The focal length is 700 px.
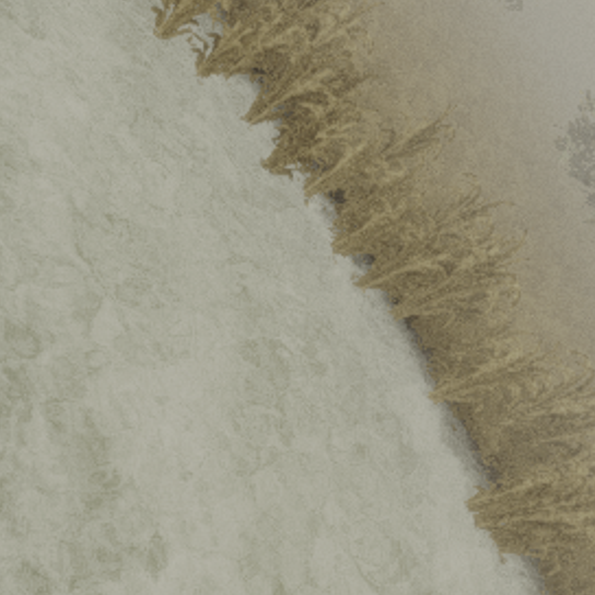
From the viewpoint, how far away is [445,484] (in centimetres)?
993

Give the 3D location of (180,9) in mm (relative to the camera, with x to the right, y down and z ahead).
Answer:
(-1451, -3455, 8433)

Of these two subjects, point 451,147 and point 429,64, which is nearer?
point 451,147

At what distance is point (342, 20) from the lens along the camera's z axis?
1063 cm

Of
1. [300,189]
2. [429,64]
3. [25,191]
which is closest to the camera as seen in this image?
[25,191]

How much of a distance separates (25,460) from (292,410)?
3.59 m

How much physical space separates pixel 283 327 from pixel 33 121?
3.70 metres

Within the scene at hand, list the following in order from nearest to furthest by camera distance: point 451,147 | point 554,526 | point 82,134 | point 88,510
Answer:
point 88,510 < point 82,134 < point 554,526 < point 451,147

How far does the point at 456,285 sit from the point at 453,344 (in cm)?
142

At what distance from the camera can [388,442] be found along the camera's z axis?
9.24 meters

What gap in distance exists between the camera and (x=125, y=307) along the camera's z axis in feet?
21.1

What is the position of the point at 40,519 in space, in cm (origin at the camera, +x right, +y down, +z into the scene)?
(-186, 161, 476)

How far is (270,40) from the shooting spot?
9.30 metres

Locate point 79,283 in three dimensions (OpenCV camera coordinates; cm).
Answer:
(-197, -13, 607)

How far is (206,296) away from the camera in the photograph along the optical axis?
7520 mm

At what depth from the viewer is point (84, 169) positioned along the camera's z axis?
6783 mm

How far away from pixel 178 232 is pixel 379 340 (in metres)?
3.77

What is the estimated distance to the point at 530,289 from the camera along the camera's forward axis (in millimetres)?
17385

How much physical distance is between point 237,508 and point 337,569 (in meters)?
1.53

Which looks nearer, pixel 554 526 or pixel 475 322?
pixel 554 526

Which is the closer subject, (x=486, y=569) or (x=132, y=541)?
(x=132, y=541)

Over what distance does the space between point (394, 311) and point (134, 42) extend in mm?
5240

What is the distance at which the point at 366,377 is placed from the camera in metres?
9.49
